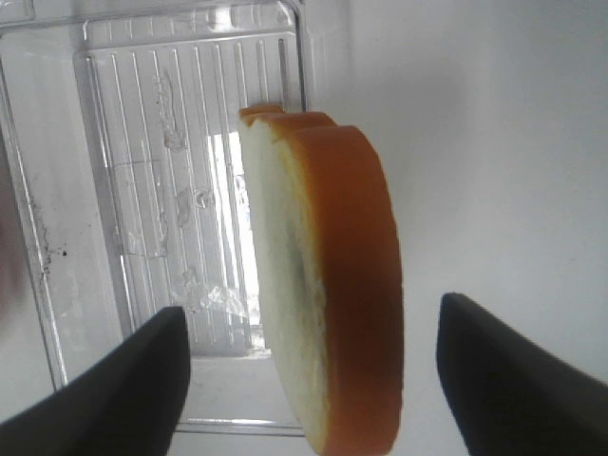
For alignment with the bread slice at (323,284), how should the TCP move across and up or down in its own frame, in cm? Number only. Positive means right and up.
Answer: 0.4, 1.6
